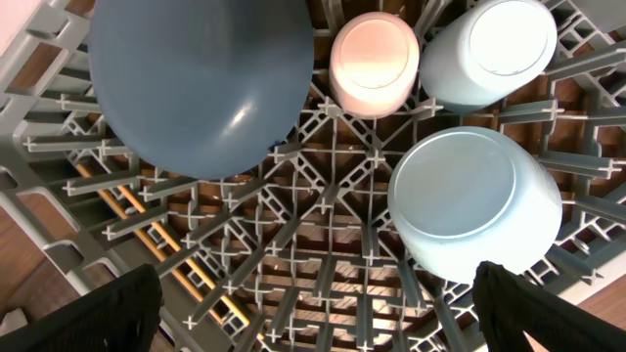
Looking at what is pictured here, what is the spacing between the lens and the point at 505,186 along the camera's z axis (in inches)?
7.68

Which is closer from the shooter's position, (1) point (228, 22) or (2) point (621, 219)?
(1) point (228, 22)

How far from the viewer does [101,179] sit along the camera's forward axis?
309 millimetres

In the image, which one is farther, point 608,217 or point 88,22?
point 88,22

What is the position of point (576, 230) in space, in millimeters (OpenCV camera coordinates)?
(240, 50, 283)

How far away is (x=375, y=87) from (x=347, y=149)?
11.0 centimetres

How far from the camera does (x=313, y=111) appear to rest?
1.017 feet

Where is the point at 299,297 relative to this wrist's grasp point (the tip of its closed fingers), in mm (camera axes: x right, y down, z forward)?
(-11, 101, 255)

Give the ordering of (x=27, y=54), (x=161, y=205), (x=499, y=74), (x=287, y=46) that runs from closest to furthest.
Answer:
(x=499, y=74) < (x=287, y=46) < (x=27, y=54) < (x=161, y=205)

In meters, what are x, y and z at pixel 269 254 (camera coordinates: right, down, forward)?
(-0.044, 0.087, 0.343)

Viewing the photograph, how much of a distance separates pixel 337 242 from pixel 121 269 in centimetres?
22.1

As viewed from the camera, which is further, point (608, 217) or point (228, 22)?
point (608, 217)

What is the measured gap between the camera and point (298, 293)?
340 millimetres

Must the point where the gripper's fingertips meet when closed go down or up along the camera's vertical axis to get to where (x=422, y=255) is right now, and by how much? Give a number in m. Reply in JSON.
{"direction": "down", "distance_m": 0.023}

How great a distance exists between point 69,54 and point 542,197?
40.3cm

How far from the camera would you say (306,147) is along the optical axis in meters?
0.320

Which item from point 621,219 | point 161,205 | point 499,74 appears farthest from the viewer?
point 161,205

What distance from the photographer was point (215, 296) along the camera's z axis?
1.014 feet

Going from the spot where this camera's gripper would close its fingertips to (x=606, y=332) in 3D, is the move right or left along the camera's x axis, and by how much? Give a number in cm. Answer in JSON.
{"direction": "right", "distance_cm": 5.3}

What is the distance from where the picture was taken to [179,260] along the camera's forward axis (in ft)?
1.040

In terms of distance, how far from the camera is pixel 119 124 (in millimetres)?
253

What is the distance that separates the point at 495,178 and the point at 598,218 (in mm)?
166

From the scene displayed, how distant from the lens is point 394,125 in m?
0.304

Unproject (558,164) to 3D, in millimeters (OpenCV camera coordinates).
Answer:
(199, -8, 251)

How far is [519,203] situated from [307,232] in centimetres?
20.0

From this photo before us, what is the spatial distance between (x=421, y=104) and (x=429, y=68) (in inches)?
1.17

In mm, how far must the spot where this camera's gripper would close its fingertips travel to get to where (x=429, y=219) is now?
147
